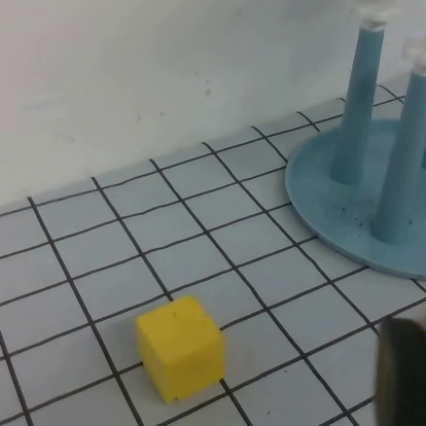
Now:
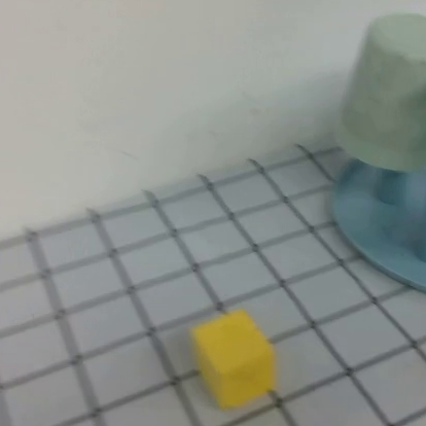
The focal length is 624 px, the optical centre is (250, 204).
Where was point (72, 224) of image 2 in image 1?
[11, 212]
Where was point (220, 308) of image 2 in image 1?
[169, 295]
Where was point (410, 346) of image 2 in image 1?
[366, 326]
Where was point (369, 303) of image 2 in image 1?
[326, 284]
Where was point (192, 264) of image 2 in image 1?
[141, 251]
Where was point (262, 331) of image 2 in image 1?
[212, 317]
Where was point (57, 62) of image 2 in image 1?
out of view
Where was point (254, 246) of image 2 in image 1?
[206, 230]
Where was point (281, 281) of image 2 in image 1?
[234, 265]
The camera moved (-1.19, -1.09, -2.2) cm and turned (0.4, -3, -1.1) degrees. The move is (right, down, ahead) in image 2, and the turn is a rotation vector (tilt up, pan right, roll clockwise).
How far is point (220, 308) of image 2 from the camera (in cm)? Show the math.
Match in image 1: (169, 295)
Lens distortion: small
Without the rotation = (169, 295) rotated by (-0.4, 3, 1.1) degrees = (200, 298)
Shift in x = 200 - 220 = -20 px
Pixels from centre = 200 - 250 = -50 px
Depth = (focal length × move right - pixels from centre × move ahead) / shift = (624 × (-1.19) - (-50) × (-2.2)) / (-20) = (-742.56 - 110) / (-20) = -852.56 / (-20) = 42.6 cm
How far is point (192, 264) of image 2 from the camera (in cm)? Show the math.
Match in image 1: (141, 251)
Lens distortion: small
Without the rotation = (141, 251) rotated by (-0.4, 3, 1.1) degrees = (173, 253)
Shift in x = 173 - 192 = -19 px
Pixels from centre = 173 - 250 = -77 px
Depth = (focal length × move right - pixels from centre × move ahead) / shift = (624 × (-1.19) - (-77) × (-2.2)) / (-19) = (-742.56 - 169.4) / (-19) = -911.96 / (-19) = 48.0 cm
